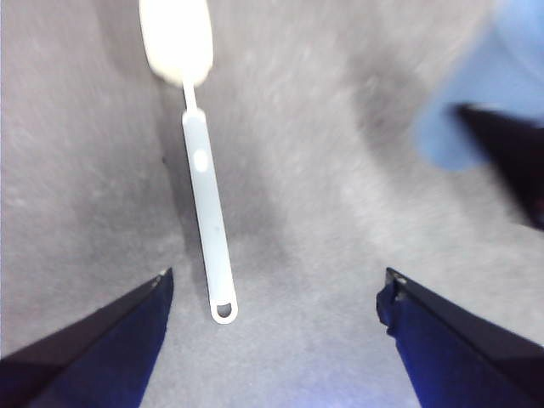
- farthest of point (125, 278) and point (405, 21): point (405, 21)
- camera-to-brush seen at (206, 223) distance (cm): 29.5
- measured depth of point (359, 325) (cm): 31.5
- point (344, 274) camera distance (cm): 32.6
